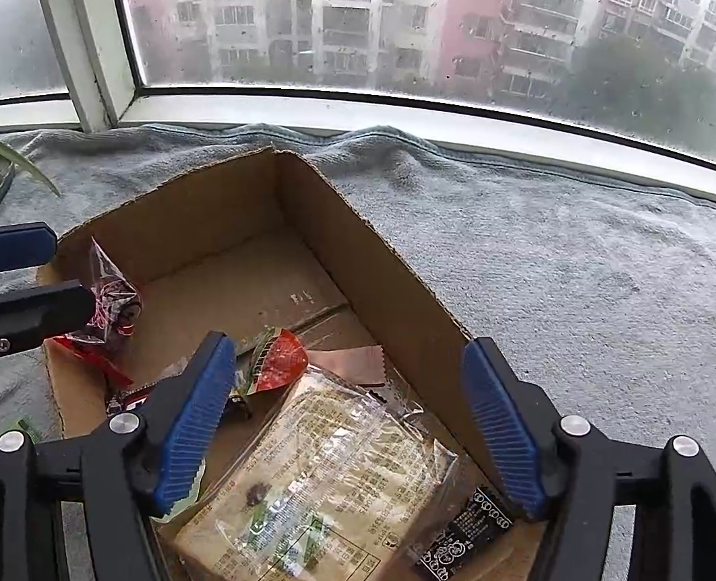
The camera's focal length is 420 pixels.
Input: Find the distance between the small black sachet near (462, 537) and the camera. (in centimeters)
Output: 16.6
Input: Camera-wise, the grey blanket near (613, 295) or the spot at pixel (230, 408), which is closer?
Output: spot at pixel (230, 408)
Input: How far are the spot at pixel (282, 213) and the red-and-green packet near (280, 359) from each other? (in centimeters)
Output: 11.4
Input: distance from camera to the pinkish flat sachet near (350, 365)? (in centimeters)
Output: 22.2
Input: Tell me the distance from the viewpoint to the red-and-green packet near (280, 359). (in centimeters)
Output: 19.6
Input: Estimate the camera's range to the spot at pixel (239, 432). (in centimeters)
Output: 20.2
